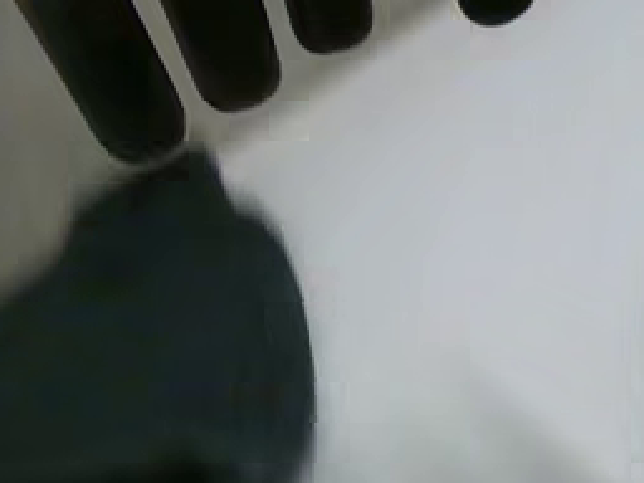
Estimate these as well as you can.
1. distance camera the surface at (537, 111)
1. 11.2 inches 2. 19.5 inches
2
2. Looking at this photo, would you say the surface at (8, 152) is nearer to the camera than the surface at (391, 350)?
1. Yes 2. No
2
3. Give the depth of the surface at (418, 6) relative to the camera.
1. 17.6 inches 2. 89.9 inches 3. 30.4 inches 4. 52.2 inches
3
